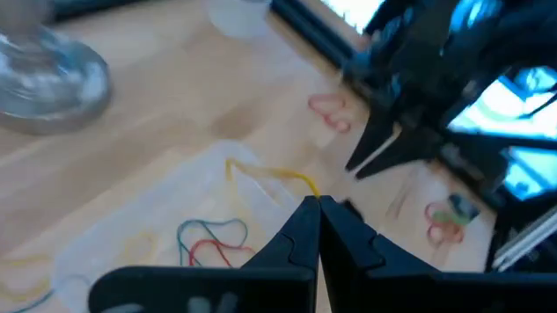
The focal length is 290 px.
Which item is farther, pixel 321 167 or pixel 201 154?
pixel 321 167

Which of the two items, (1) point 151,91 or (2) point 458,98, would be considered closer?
(2) point 458,98

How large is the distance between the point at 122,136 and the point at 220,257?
19.2 cm

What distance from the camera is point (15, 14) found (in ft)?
0.80

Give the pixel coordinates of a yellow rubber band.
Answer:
(267, 173)

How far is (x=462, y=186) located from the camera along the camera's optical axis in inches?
21.34

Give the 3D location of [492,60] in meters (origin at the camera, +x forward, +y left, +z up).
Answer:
(0.250, -0.191, 0.086)

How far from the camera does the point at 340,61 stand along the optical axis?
0.57 meters

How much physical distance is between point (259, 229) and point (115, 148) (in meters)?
0.20

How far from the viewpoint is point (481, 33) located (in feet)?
0.85

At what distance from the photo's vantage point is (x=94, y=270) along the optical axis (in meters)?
0.28

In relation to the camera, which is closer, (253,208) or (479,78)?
(479,78)

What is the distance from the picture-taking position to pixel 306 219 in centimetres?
8.2

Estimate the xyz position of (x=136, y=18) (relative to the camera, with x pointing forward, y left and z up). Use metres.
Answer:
(0.457, 0.227, 0.220)

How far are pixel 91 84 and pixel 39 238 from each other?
176 millimetres

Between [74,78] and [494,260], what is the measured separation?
67.6 cm

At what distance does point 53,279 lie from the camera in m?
0.27

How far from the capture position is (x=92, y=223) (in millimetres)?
300
